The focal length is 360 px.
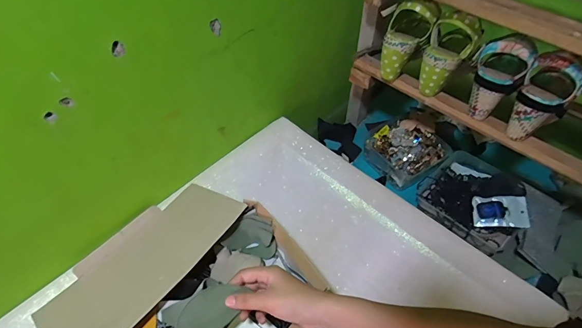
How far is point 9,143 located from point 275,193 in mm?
402

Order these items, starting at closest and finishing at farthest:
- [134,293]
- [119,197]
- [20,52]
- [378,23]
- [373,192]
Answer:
[20,52]
[134,293]
[119,197]
[373,192]
[378,23]

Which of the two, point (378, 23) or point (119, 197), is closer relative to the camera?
point (119, 197)

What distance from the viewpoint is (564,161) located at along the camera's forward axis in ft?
1.894

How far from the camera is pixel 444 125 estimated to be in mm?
932

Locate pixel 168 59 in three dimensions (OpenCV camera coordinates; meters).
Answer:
(-0.173, -0.147, 0.511)

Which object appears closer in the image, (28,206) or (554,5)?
(28,206)

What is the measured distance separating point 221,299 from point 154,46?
0.338 m

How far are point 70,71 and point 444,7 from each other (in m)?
0.567

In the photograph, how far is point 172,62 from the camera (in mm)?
518

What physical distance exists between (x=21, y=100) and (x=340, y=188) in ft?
1.618

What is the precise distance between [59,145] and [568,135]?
98.7 centimetres

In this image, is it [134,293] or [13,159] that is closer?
[13,159]

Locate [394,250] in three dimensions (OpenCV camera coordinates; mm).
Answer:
(177, 147, 604)

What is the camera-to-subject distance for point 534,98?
0.541 meters

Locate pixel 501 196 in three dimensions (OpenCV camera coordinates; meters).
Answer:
(0.430, 0.066, 0.727)

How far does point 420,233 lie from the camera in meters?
0.620

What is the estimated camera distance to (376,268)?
59.3 centimetres

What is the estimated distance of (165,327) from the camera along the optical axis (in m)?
0.484

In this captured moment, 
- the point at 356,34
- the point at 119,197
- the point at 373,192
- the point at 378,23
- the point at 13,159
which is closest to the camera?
the point at 13,159

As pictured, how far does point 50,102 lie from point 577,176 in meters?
0.767

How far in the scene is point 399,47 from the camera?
0.648 meters

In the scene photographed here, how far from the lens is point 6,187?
16.96 inches
